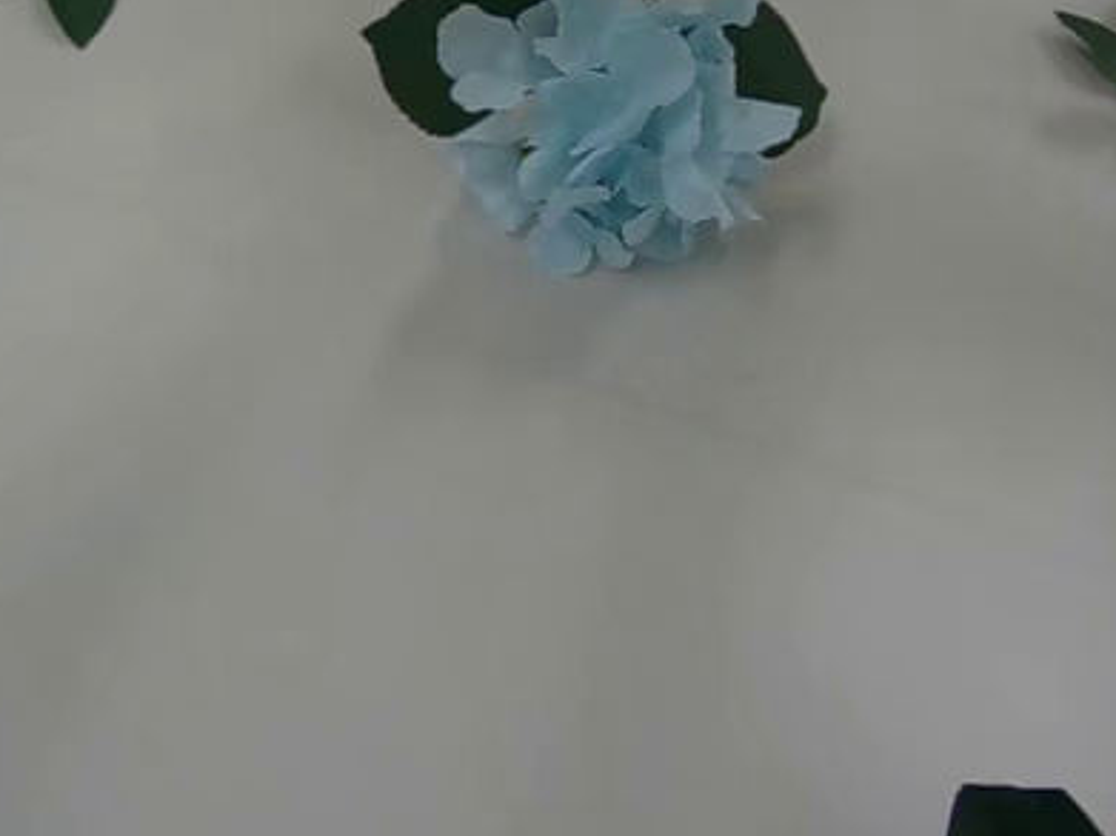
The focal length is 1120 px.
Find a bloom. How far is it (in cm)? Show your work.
Location: (595, 124)
Opposite edges: (461, 168), (734, 68)
Span in pixels = √((734 - 461)² + (168 - 68)²) = 291 px
True span ≈ 12.2 cm
Distance = focal length × true span / span in pixels = 1120 × 12.2 / 291 = 47.0 cm
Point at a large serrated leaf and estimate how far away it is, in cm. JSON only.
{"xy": [403, 47], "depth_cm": 51.1}
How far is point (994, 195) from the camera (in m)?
0.554
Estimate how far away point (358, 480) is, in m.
0.428
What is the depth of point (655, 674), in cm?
39.6
